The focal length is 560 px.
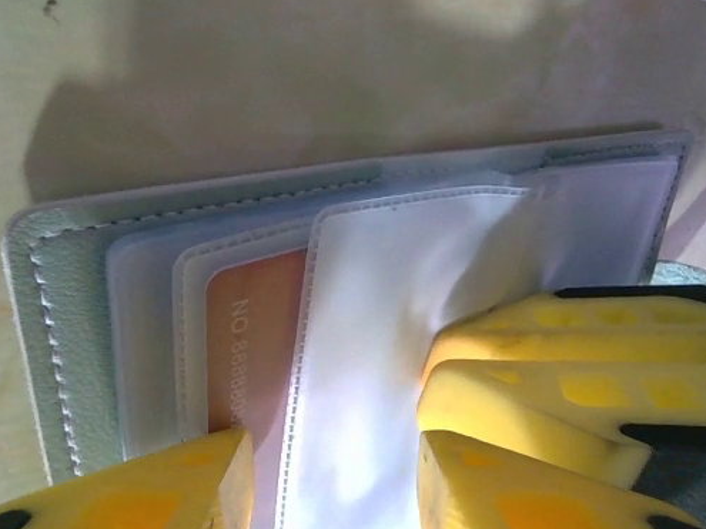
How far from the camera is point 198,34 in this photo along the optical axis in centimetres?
7.2

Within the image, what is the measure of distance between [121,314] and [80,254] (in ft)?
0.033

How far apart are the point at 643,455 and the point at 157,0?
0.090 meters

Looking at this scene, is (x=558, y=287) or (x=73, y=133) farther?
(x=558, y=287)

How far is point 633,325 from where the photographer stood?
0.394 ft

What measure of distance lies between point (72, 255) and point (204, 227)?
18 mm

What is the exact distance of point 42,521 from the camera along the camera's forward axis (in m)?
0.062

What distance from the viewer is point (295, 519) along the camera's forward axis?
0.377 feet

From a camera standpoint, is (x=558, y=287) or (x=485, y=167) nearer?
(x=485, y=167)

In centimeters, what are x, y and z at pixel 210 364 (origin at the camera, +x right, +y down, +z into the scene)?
(-2.1, 1.5, 8.3)

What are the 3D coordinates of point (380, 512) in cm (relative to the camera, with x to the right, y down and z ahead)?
(0.6, 5.8, 13.2)

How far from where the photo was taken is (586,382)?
9.8 centimetres

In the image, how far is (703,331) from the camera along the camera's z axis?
0.114 m

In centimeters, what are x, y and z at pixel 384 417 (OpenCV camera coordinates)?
(0.6, 3.2, 11.7)

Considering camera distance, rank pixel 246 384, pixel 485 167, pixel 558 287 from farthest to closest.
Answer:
pixel 558 287
pixel 485 167
pixel 246 384

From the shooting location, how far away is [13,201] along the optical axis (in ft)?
0.221

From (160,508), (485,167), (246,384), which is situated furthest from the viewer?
(485,167)

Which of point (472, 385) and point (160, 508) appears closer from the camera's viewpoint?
point (160, 508)

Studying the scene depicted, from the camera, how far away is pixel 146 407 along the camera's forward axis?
8.5 centimetres

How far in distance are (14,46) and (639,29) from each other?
0.124 m

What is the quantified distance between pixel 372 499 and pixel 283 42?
9.9cm

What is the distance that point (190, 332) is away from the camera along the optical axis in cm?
7.9

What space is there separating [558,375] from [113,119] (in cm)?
8.3
